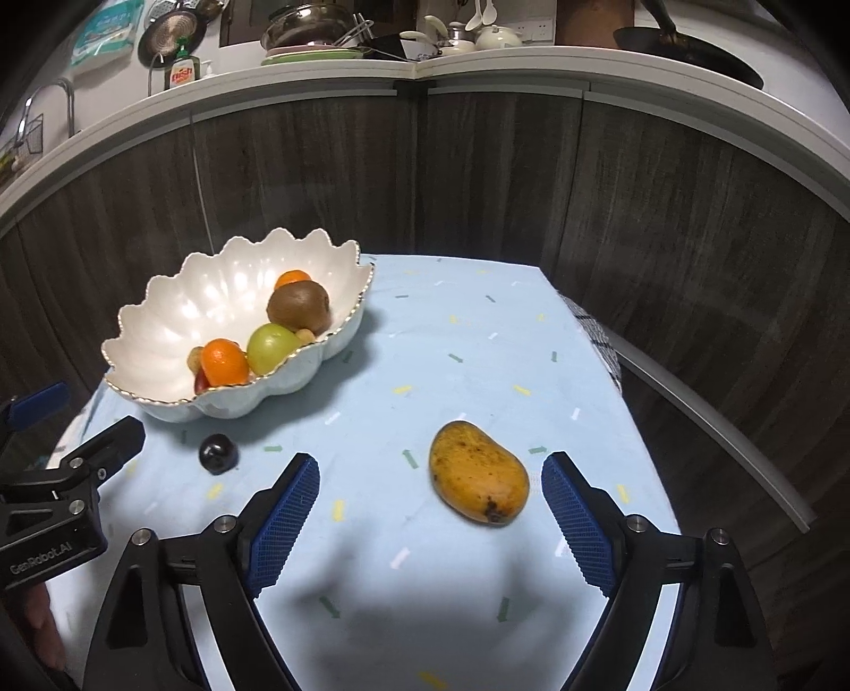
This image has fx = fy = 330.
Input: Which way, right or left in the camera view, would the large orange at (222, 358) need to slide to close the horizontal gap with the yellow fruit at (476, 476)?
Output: right
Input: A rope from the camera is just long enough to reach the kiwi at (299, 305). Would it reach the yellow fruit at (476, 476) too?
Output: yes
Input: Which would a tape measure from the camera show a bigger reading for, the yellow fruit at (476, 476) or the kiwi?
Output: the kiwi
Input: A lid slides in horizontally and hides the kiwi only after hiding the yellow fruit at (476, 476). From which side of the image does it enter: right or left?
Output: right
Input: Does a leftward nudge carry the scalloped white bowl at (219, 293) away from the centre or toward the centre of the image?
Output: away from the centre
